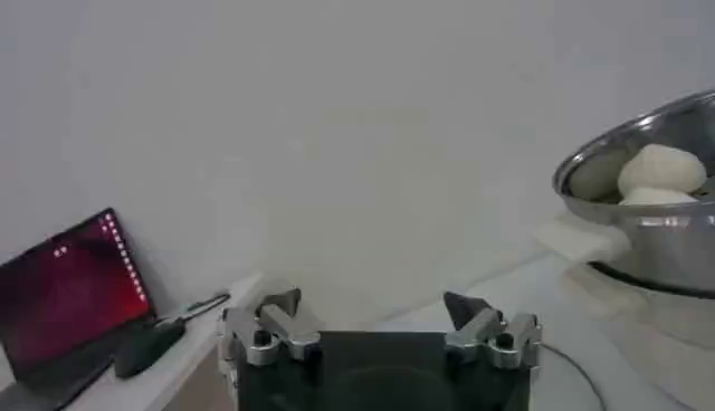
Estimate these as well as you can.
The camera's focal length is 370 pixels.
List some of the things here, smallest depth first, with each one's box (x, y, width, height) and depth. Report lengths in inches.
- metal steamer pot: [553, 90, 162, 320], 12.0 in
- white steamed bun: [619, 188, 78, 18], 13.0 in
- white steamed bun: [618, 144, 88, 54], 15.2 in
- black laptop: [0, 209, 155, 202], 30.7 in

